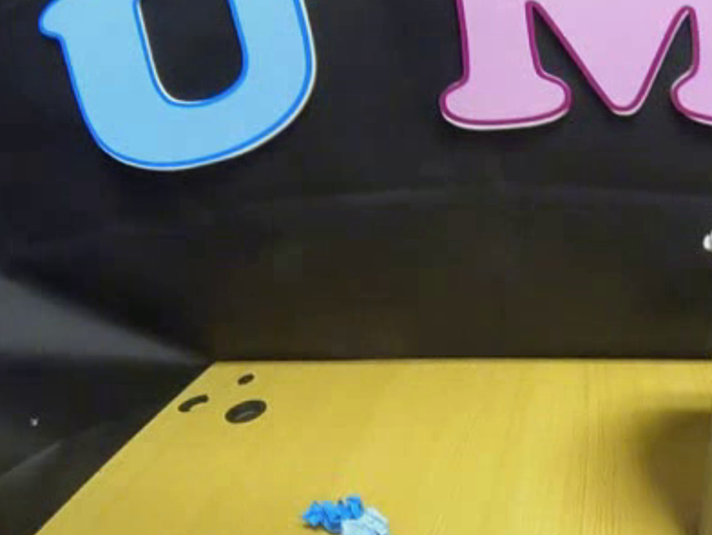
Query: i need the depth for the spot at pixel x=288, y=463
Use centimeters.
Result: 55.4 centimeters
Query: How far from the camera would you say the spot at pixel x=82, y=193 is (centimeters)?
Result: 71.8 centimeters
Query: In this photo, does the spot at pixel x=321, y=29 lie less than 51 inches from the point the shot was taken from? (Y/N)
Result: Y
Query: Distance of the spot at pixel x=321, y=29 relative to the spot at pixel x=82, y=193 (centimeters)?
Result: 39.2 centimeters
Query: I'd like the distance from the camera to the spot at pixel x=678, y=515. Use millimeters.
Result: 354 millimeters
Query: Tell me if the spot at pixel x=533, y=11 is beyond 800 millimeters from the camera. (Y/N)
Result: N
